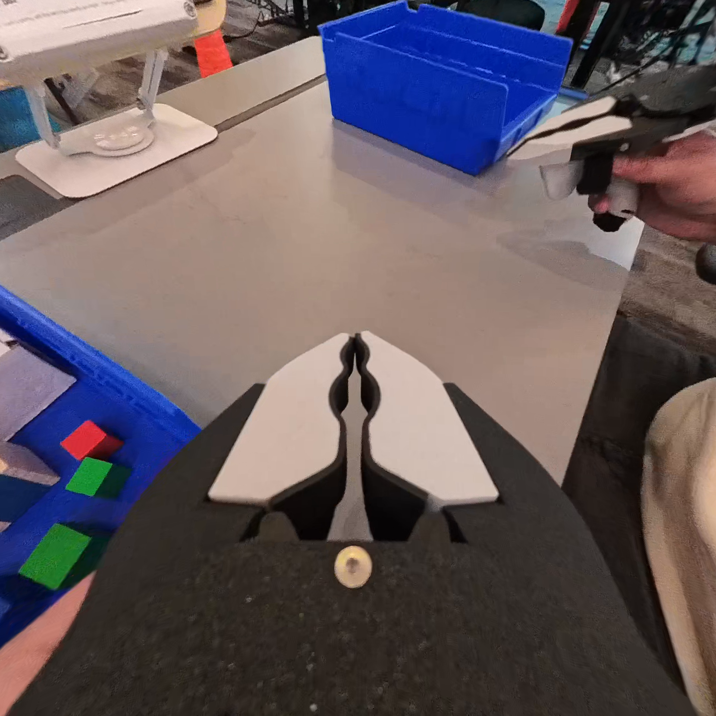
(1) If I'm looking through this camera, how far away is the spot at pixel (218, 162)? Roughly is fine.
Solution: 17 in
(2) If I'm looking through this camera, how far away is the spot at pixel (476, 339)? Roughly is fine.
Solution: 11 in
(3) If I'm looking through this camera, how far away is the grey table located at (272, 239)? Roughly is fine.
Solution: 14 in
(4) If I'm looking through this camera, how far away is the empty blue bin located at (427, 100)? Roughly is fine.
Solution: 15 in
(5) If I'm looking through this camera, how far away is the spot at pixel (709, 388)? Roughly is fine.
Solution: 12 in
